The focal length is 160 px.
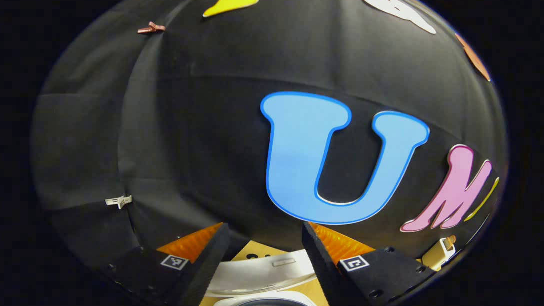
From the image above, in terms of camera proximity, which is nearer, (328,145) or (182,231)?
(328,145)

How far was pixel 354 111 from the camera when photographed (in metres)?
0.244

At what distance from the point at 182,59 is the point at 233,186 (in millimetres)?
416

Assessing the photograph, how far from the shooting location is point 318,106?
0.261m

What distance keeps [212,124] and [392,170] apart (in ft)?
1.317

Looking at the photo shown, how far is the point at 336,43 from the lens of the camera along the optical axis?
0.211m

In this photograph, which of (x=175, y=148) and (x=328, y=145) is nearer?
(x=328, y=145)

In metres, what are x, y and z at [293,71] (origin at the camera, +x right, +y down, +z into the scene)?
(0.040, -0.167, 0.255)

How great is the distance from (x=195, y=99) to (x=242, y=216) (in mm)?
384

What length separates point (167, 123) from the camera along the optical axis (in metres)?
0.396

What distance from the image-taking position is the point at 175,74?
0.336 metres

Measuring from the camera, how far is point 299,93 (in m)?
0.264

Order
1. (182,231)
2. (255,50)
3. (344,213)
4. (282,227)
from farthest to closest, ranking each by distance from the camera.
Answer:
(182,231) → (282,227) → (344,213) → (255,50)

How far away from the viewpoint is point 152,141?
39.9 cm

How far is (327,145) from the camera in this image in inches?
10.98

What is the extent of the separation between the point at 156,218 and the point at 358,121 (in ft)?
2.289

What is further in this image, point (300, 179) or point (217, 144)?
point (217, 144)

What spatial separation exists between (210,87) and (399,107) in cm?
39.2

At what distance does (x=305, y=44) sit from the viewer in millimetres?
230

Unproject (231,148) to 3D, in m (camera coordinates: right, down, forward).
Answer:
(-0.090, -0.012, 0.349)

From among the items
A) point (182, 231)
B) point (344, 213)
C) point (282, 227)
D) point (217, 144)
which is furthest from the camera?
point (182, 231)

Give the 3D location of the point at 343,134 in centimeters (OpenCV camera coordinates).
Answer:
(12.7, -3.7, 26.4)

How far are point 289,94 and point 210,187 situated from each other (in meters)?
0.342
